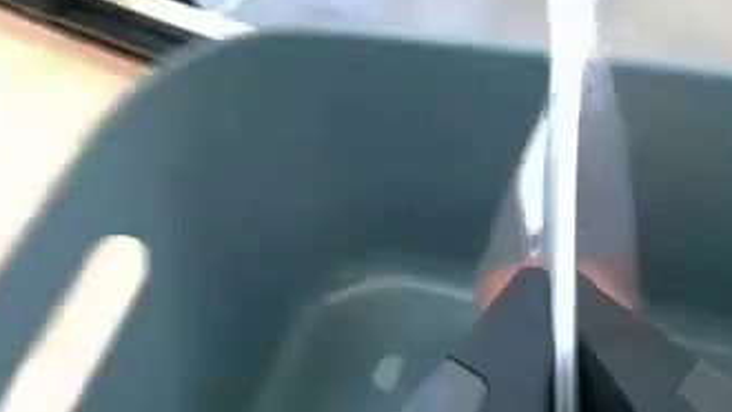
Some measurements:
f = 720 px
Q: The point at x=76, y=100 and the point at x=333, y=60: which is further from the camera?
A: the point at x=76, y=100
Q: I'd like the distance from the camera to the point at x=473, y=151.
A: 23 cm
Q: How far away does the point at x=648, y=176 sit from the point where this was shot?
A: 20 cm
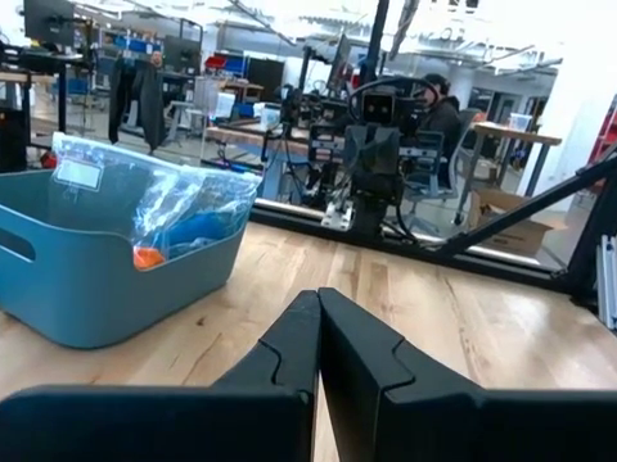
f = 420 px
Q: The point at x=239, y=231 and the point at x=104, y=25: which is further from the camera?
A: the point at x=104, y=25
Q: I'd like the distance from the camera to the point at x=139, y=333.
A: 39 cm
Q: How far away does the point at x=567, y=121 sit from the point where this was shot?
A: 351 cm
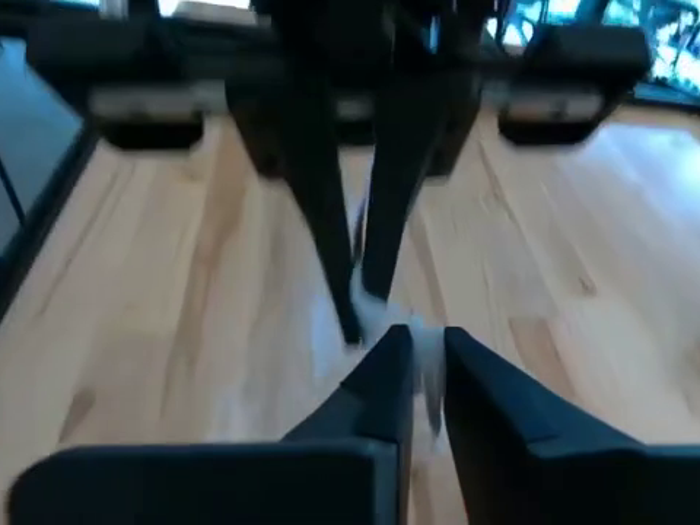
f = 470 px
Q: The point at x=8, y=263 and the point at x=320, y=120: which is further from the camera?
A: the point at x=8, y=263
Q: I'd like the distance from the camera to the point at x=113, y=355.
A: 28 cm
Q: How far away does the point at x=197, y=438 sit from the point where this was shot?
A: 25 cm
